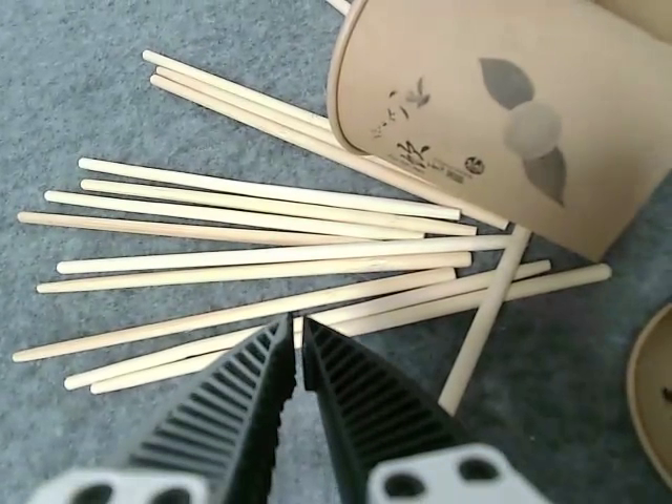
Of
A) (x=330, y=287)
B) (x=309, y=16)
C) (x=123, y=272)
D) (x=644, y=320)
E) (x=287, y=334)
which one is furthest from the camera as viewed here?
(x=309, y=16)

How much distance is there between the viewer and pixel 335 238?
18.1 centimetres

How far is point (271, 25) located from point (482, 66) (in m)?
0.15

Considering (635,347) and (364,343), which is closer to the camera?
(635,347)

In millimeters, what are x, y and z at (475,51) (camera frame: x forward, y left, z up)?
(115, -34, 48)

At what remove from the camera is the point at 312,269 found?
0.18 meters

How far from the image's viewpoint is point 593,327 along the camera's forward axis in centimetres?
14.5

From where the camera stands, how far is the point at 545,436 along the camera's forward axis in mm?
139

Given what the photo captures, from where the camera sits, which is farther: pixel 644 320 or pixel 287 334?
pixel 644 320

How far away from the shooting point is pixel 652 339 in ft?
0.45

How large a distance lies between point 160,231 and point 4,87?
0.17m

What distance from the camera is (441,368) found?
15.5 cm

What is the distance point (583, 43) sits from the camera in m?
0.11

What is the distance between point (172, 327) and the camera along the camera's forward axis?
18.9 centimetres

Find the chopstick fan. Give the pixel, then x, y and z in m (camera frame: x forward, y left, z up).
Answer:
[264,226], at (0.193, 0.029, 0.011)

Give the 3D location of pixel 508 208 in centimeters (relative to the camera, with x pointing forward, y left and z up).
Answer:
(13.0, -4.8, 1.2)

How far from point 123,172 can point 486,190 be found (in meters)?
0.18

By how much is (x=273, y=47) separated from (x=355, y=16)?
11.1 cm
